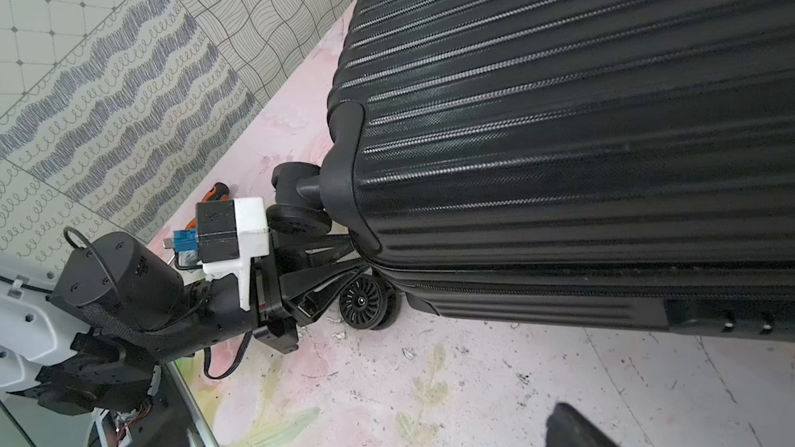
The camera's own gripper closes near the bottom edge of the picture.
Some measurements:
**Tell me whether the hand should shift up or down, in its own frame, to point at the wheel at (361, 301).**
Down.

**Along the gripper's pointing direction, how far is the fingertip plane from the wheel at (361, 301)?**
0.258 m.

